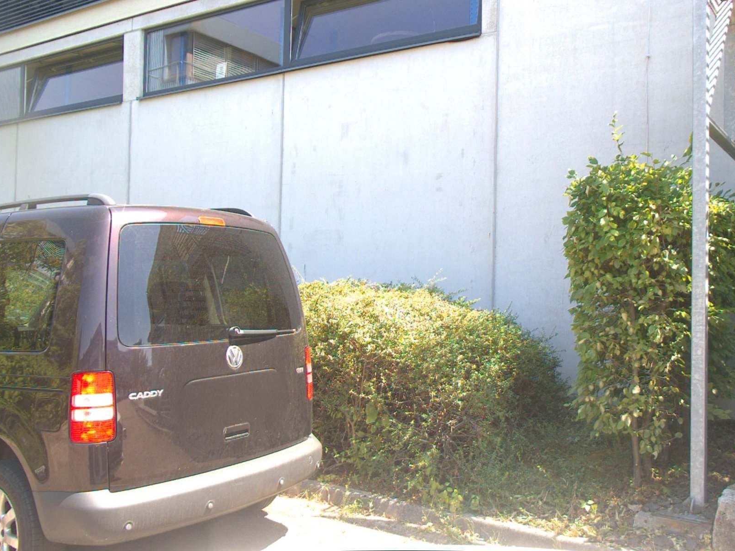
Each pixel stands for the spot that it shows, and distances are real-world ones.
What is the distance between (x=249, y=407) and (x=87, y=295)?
38.7 inches

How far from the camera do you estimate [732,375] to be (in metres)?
5.23

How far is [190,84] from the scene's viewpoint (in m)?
10.1

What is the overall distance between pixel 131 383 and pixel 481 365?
2405 mm

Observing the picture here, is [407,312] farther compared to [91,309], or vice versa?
[407,312]

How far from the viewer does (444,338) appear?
5.21m

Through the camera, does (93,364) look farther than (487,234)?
No

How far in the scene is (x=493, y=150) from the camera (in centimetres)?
741

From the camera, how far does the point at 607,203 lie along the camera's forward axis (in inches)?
175

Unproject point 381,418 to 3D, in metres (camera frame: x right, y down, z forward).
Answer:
(0.10, 0.92, 5.03)

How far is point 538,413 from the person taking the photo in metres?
6.12

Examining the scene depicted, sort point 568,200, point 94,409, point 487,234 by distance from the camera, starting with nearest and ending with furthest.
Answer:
point 94,409 → point 568,200 → point 487,234

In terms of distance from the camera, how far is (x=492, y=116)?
7.44 m

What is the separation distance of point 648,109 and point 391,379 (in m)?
3.37

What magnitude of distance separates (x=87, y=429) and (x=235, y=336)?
2.64 feet

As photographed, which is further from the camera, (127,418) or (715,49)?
(715,49)

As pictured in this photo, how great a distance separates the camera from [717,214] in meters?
4.31

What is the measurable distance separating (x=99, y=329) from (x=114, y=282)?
213mm

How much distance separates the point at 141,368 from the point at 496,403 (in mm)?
2335

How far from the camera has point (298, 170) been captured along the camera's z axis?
8872mm

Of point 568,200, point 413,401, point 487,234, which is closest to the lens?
point 413,401

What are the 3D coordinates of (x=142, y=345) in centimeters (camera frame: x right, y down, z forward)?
(-101, 30, 338)

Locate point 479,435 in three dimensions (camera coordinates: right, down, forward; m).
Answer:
(0.74, 1.01, 4.88)
